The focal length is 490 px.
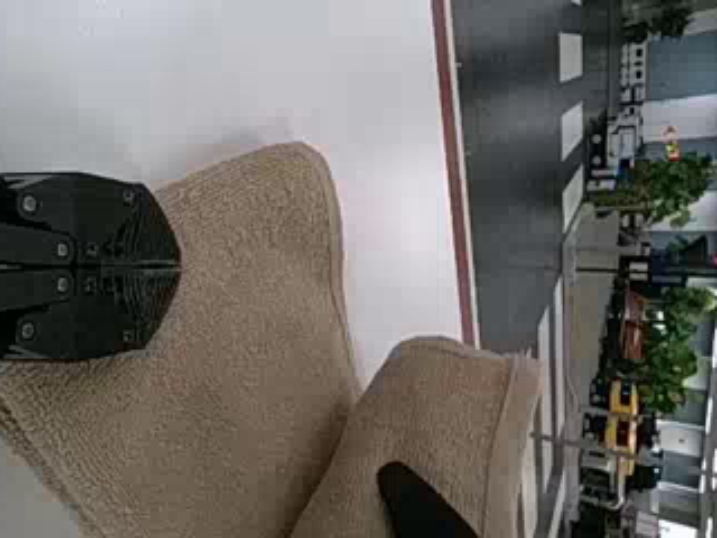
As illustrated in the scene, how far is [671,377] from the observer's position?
30.218ft

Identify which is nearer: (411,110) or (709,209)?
(411,110)

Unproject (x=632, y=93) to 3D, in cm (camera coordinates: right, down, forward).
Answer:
(678.4, -436.4, 1219.7)

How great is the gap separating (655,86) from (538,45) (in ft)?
31.473

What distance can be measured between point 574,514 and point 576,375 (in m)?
2.468

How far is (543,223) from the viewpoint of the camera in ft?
17.115

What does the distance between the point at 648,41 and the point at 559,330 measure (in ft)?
32.197

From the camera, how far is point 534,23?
4.514 m

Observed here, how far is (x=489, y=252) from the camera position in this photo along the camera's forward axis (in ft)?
11.874

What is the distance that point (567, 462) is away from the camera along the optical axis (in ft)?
23.780

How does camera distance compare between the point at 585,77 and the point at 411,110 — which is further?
the point at 585,77

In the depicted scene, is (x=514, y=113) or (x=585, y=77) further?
(x=585, y=77)

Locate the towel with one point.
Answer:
(245, 279)

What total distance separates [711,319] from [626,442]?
210.02 inches

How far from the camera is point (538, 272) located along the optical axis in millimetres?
5097

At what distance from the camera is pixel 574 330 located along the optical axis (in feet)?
23.120

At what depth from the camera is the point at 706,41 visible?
37.728ft

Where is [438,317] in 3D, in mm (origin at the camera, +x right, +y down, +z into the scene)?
(77, 47, 480)
